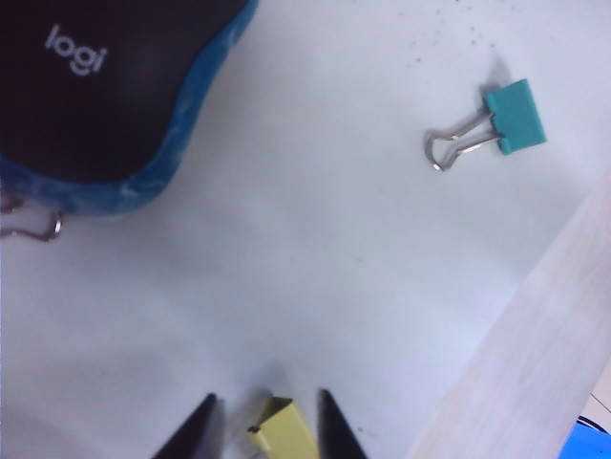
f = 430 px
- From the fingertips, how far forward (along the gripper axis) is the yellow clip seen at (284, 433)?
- 2.4cm
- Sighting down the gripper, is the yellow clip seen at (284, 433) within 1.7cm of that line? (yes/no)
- no
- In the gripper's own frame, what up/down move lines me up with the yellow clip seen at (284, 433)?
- down by 4.3cm
